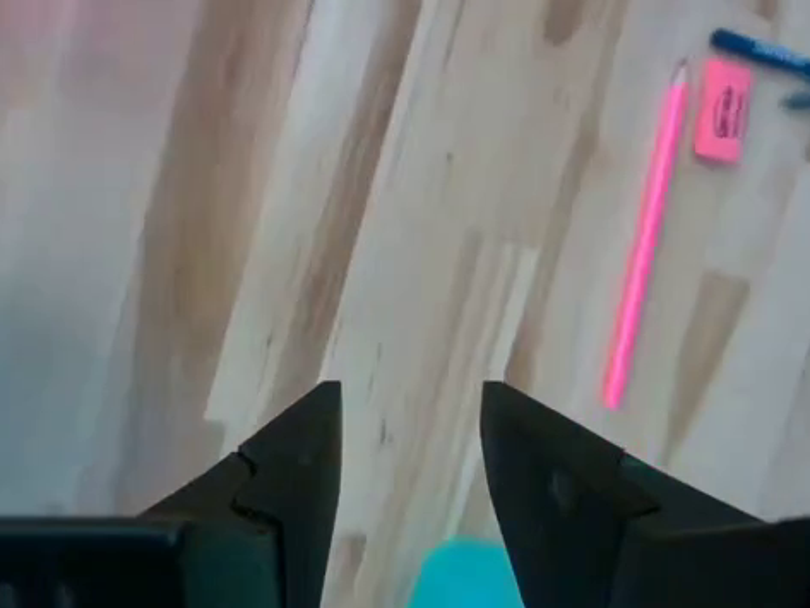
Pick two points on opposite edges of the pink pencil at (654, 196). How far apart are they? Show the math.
Real size ≈ 17.6 cm
Edge pixels: (609, 406), (684, 61)
Size in pixels = √((684 - 609)² + (406 - 61)²) = 353 px
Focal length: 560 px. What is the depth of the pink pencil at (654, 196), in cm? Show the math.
Distance = focal length · real size / size in pixels = 560 · 17.6 / 353 = 27.9 cm
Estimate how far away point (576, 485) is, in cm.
6.9
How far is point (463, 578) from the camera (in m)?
0.272
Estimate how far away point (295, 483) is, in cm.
6.6
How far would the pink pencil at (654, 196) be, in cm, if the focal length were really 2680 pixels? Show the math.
Distance = focal length · real size / size in pixels = 2680 · 17.6 / 353 = 133.6 cm
